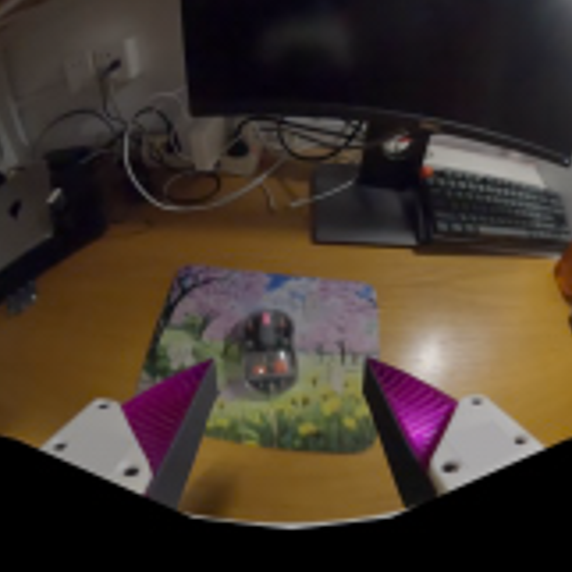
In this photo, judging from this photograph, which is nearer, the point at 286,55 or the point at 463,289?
the point at 286,55

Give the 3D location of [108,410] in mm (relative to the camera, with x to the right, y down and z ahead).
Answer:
(-68, 51, 99)

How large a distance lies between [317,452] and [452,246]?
347mm

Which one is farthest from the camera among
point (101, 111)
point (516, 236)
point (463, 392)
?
point (101, 111)

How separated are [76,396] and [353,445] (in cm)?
32.5

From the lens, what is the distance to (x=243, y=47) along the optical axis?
24.2cm

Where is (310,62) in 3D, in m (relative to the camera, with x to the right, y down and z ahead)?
(0.024, -0.222, 0.252)

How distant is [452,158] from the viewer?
0.490m

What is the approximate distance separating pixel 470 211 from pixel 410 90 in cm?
22.5

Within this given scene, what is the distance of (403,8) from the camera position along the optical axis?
0.192 metres

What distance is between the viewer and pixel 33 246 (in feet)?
1.236

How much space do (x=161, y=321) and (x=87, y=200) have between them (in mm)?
314

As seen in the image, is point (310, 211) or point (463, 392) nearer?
point (463, 392)

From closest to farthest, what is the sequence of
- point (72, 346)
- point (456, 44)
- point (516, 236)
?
point (456, 44) → point (72, 346) → point (516, 236)

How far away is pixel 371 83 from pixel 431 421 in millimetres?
311

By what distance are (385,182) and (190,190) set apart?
0.337m

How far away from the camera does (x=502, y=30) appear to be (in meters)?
0.178

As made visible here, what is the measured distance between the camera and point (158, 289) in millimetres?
391

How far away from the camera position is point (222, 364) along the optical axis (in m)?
0.334

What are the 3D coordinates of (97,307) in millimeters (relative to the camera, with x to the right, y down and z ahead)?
(-258, 37, 371)

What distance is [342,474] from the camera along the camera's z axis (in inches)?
10.59

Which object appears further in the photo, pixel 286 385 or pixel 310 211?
pixel 310 211

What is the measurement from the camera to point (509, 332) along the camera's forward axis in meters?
0.351
